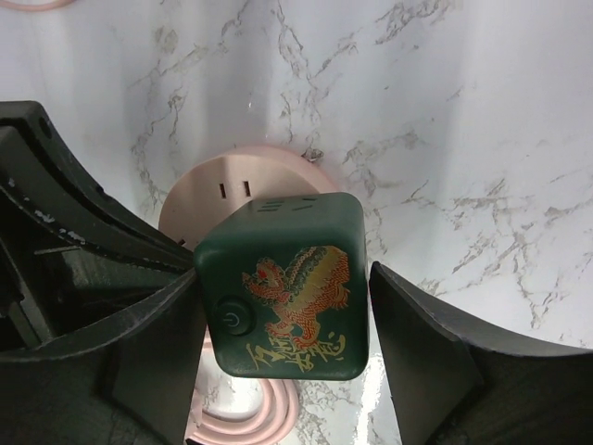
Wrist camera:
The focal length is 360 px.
**Question:** How wide does the hand have to open to take the dark green cube plug? I need it in centimetres. Answer in JSON.
**Answer:** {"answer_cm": 5.4}

**Question:** Please tell me the depth of the dark green cube plug as seen from the camera. I need it in centimetres. Answer in JSON.
**Answer:** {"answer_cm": 11.5}

